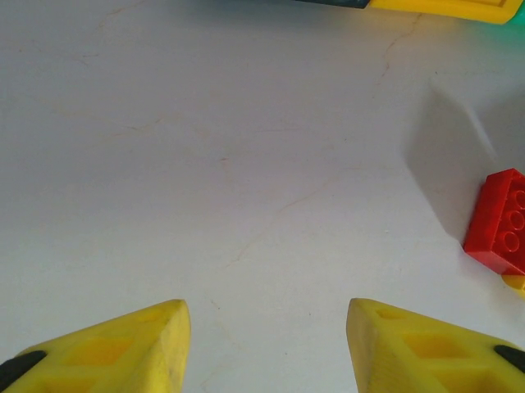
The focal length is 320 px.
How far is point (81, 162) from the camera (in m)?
0.17
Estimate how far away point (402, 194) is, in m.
0.21
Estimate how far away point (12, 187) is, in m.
0.15
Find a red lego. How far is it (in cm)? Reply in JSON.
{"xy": [495, 241], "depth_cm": 20.4}
